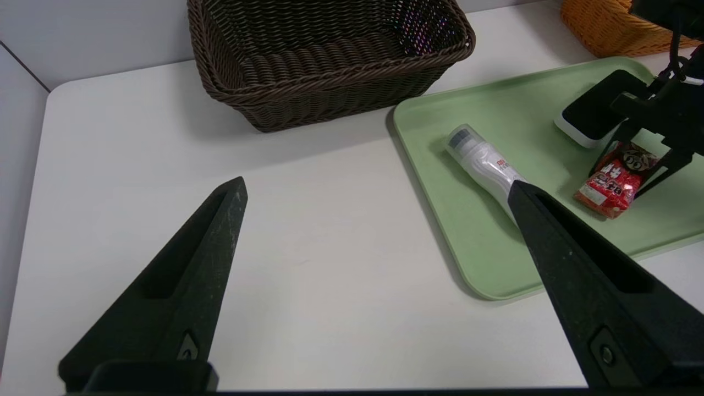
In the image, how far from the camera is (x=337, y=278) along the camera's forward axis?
1.168ft

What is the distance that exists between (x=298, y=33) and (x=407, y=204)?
291 millimetres

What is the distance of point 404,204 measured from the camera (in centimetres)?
39.8

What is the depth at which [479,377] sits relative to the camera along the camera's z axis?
313 mm

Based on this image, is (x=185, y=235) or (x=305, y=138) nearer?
(x=185, y=235)

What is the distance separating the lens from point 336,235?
378mm

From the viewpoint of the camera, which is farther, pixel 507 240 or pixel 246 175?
pixel 246 175

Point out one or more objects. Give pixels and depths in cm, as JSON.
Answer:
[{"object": "tray", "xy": [484, 291], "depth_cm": 34.0}]

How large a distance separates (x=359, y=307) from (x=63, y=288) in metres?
0.292

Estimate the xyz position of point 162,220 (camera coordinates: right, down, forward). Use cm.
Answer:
(-20.5, 2.2, 38.3)

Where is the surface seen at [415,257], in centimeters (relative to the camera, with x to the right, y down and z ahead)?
(6.6, 5.9, 36.7)

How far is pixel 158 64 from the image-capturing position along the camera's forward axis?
1.645ft

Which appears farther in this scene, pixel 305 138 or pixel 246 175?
pixel 305 138

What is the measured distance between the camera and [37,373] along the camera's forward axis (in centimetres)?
30.9

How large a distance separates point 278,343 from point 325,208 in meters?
0.146

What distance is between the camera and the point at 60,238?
1.217 feet

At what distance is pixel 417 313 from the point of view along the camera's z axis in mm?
340

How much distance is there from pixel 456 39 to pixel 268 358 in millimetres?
394
